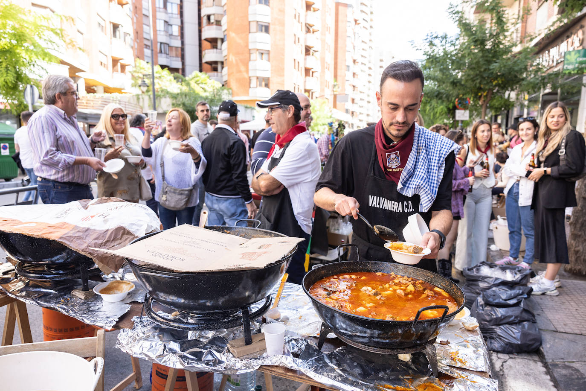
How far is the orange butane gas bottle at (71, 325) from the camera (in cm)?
284.0
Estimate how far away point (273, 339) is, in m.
1.746
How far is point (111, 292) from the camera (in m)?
2.393
